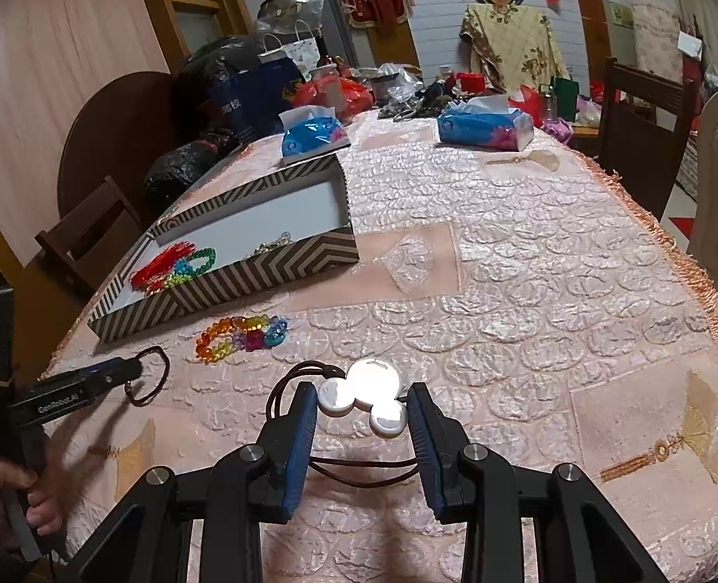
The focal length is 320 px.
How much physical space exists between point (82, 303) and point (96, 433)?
72.5cm

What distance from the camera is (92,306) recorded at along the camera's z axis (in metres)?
0.40

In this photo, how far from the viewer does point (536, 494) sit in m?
0.06

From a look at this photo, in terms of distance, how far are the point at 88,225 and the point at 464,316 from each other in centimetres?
107.0

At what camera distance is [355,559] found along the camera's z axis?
107 millimetres

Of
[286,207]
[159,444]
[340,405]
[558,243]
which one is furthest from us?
[286,207]

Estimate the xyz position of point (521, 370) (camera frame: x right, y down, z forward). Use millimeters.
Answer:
(93, 44, 161)

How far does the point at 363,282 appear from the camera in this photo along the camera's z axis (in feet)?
0.83

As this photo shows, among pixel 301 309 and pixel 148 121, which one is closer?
pixel 301 309

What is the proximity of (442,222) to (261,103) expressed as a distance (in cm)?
87.4

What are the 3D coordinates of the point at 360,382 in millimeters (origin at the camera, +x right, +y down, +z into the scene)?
(0, 37, 127)

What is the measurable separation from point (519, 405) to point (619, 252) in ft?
0.58

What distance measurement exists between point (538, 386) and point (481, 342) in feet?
0.15

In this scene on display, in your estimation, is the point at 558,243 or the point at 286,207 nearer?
the point at 558,243

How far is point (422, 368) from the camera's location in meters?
0.18

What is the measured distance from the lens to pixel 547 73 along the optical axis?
2.00 meters

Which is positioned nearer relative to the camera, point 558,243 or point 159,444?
point 159,444

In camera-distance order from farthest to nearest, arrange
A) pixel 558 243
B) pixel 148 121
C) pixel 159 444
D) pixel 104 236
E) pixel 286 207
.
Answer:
pixel 148 121
pixel 104 236
pixel 286 207
pixel 558 243
pixel 159 444

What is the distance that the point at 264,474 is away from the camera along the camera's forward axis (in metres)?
0.07

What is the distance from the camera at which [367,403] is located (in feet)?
0.40

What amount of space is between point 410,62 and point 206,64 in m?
1.90

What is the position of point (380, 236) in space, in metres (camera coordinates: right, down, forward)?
(0.020, -0.051, 0.296)

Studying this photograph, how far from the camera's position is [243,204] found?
1.469ft
